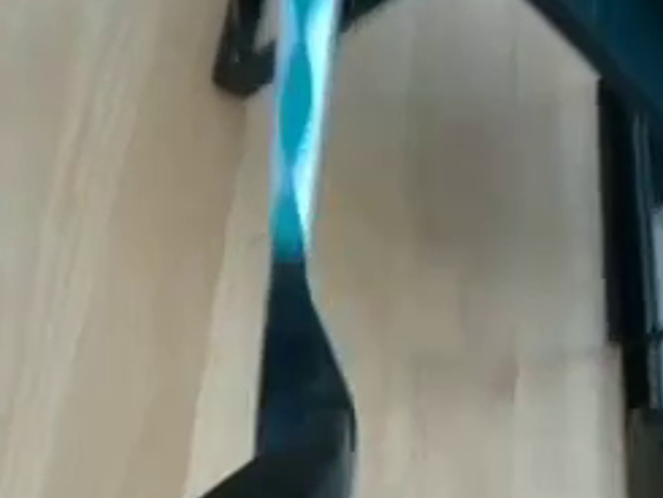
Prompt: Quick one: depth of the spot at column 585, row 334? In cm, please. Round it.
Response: I'd estimate 52 centimeters.

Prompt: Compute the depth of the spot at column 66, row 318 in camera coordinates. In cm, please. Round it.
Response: Looks like 29 centimeters.

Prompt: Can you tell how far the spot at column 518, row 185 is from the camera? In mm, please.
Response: That's 514 millimeters.

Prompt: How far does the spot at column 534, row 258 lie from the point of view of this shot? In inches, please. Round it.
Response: Its depth is about 20 inches.

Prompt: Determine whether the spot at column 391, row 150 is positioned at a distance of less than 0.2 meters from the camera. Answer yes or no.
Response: no

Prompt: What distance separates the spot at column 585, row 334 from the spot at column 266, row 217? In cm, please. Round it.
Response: Somewhere around 25 centimeters.

